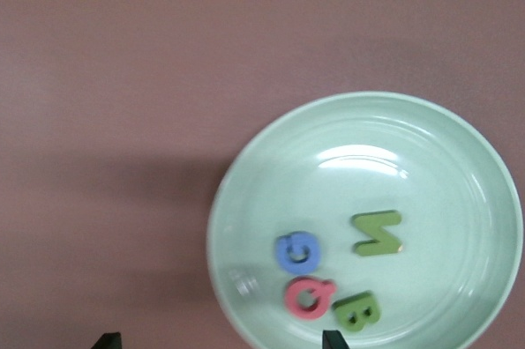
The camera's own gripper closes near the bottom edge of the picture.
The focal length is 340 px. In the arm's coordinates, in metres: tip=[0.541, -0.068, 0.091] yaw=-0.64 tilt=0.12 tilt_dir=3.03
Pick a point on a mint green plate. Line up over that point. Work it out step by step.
Mint green plate: pixel (345, 156)
Where the gripper would land: (240, 274)
Error right in the picture ≈ 0.072 m
Error up in the picture ≈ 0.084 m
Picture right, in the arm's axes = (cos(yaw), sin(yaw)) = (cos(-0.64), sin(-0.64)) = (0.802, -0.597)
Picture up, in the arm's axes = (-sin(yaw), cos(yaw)) = (0.597, 0.802)
Move = error right · picture right + error up · picture up = 0.072 · (0.802, -0.597) + 0.084 · (0.597, 0.802) = (0.108, 0.024) m
Target = tip + move = (0.541, -0.068) + (0.108, 0.024) = (0.649, -0.044) m
Length of the move = √(0.108² + 0.024²) = 0.111 m
Lined up already (within 0.02 m)? 0.111 ≥ 0.02, so no
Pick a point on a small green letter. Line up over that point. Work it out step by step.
Small green letter: pixel (382, 242)
Where the gripper would land: (240, 274)
Error right in the picture ≈ 0.099 m
Error up in the picture ≈ 0.024 m
Picture right, in the arm's axes = (cos(yaw), sin(yaw)) = (cos(-0.64), sin(-0.64)) = (0.802, -0.597)
Picture up, in the arm's axes = (-sin(yaw), cos(yaw)) = (0.597, 0.802)
Move = error right · picture right + error up · picture up = 0.099 · (0.802, -0.597) + 0.024 · (0.597, 0.802) = (0.094, -0.040) m
Target = tip + move = (0.541, -0.068) + (0.094, -0.040) = (0.635, -0.108) m
Length of the move = √(0.094² + (-0.040)²) = 0.102 m
Lined up already (within 0.02 m)? 0.102 ≥ 0.02, so no
